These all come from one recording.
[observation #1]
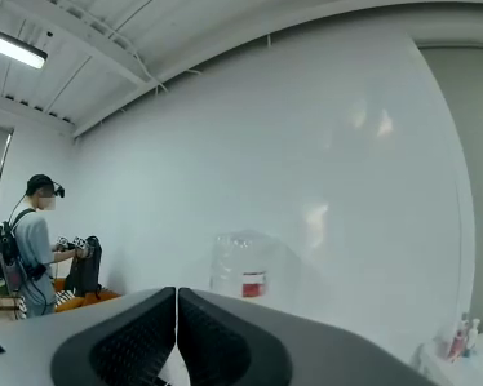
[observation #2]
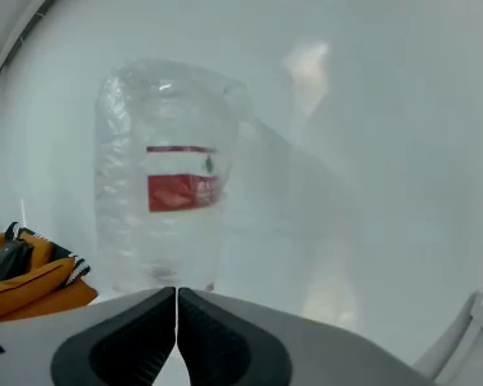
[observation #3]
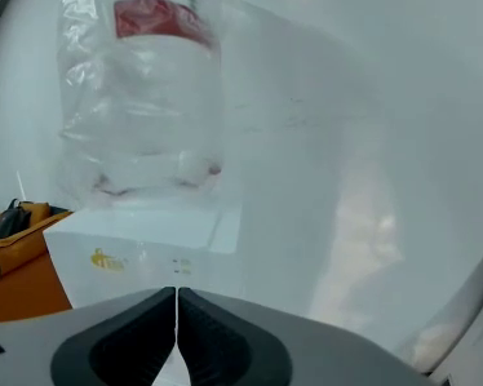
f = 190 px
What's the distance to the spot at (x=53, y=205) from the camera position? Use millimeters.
859

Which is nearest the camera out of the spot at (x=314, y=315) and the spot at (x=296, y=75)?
spot at (x=296, y=75)

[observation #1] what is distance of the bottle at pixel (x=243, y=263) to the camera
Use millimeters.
761

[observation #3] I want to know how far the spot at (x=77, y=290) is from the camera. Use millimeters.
209

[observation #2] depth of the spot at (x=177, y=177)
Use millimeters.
275

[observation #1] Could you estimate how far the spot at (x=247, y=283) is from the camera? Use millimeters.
740

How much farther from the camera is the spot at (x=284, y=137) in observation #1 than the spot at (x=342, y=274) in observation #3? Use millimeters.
651

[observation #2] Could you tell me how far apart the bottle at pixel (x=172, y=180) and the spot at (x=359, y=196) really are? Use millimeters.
466

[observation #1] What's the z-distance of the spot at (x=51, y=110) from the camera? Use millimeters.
1733

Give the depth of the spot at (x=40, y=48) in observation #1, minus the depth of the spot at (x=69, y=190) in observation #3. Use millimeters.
133

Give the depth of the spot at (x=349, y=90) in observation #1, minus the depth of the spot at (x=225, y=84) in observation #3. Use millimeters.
615

